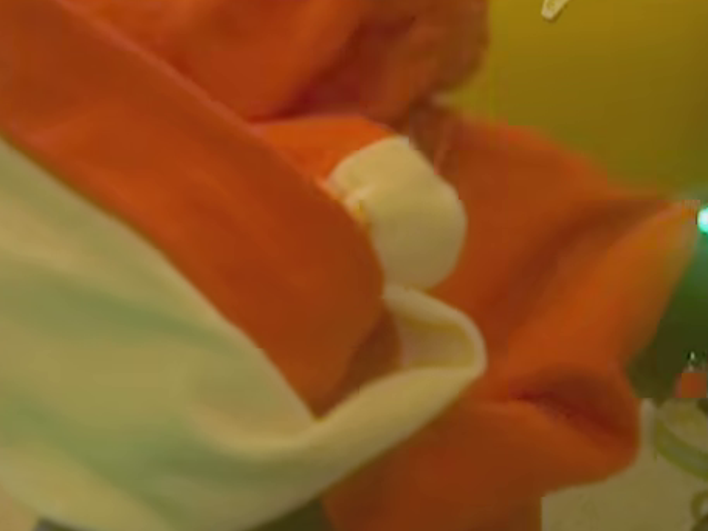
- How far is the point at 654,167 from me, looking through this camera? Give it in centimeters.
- Roughly 142 cm from the viewpoint.
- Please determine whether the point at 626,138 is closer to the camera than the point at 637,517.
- No.
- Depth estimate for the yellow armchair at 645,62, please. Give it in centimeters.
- Looks like 141 cm.
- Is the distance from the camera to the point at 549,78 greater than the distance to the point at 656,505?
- Yes.
